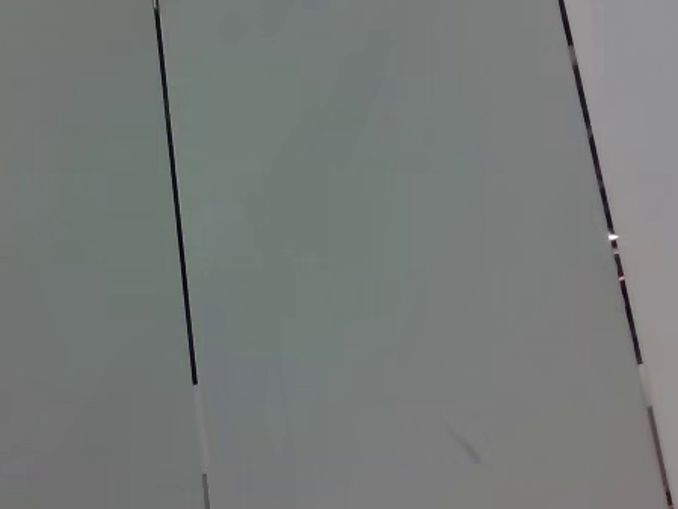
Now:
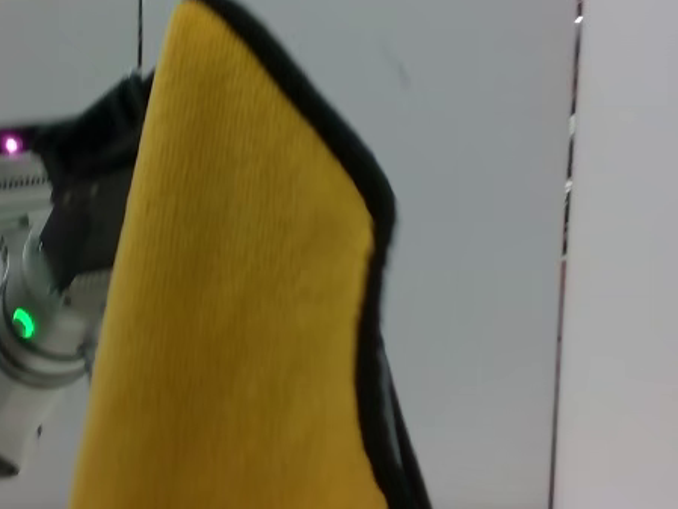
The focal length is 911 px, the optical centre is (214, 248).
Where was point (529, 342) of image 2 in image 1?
out of view
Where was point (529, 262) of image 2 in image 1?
out of view
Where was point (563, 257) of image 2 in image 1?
out of view
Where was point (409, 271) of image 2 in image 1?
out of view
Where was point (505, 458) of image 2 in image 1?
out of view
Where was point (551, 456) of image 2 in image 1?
out of view
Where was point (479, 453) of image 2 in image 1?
out of view
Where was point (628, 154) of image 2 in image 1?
out of view
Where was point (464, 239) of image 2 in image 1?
out of view
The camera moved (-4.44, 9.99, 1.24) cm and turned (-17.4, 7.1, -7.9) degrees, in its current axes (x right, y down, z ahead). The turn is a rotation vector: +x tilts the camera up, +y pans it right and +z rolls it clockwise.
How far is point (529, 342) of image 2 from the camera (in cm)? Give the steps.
Same point in image 1: out of view, so can't triangulate
Estimated depth ≈ 83.4 cm
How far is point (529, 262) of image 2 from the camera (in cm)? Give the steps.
Same point in image 1: out of view, so can't triangulate
Estimated depth ≈ 83.1 cm
